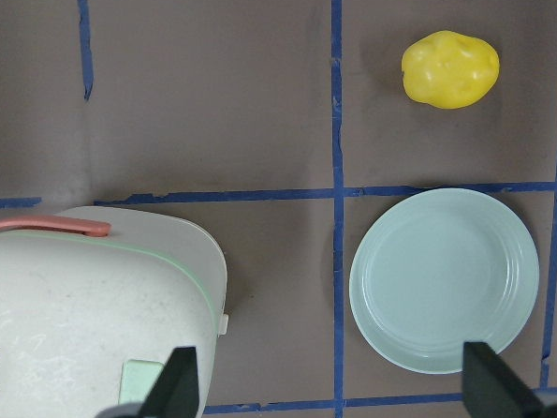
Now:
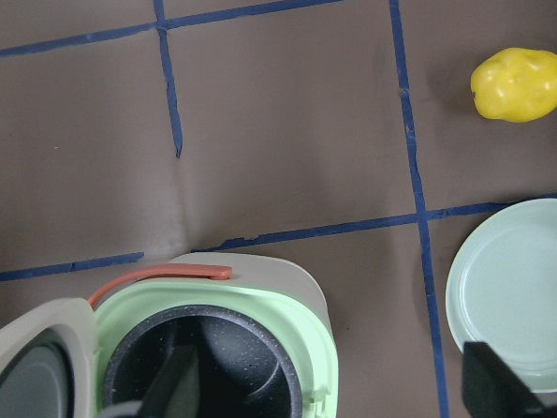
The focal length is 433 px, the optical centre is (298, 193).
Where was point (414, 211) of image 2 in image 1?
[331, 186]
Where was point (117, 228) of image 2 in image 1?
[13, 168]
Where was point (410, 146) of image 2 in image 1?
[335, 119]
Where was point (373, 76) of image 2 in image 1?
[305, 40]
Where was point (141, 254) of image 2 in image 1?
[38, 199]
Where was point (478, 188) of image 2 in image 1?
[397, 171]
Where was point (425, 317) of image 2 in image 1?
[330, 292]
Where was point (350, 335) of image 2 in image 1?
[253, 303]
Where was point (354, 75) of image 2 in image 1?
[286, 36]
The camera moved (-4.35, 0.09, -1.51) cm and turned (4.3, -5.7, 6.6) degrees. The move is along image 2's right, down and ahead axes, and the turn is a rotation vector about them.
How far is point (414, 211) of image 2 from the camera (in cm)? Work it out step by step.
In image 1: (331, 186)
Lens distortion: small
Corrected for the turn = (331, 186) rotated by (-4.3, 5.7, -6.6) degrees = (376, 212)
Disparity in x = 376 - 414 = -38 px
Pixels from centre = 376 - 298 = 78 px
Depth = (focal length * move right - pixels from centre * move ahead) / disparity = (433 * (-4.35) - 78 * (-1.51)) / (-38) = (-1883.55 - (-117.78)) / (-38) = -1765.77 / (-38) = 46.5 cm
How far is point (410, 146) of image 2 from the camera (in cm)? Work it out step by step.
In image 1: (335, 119)
Lens distortion: small
Corrected for the turn = (335, 119) rotated by (-4.3, 5.7, -6.6) degrees = (371, 145)
Disparity in x = 371 - 410 = -39 px
Pixels from centre = 371 - 298 = 73 px
Depth = (focal length * move right - pixels from centre * move ahead) / disparity = (433 * (-4.35) - 73 * (-1.51)) / (-39) = (-1883.55 - (-110.23)) / (-39) = -1773.32 / (-39) = 45.5 cm
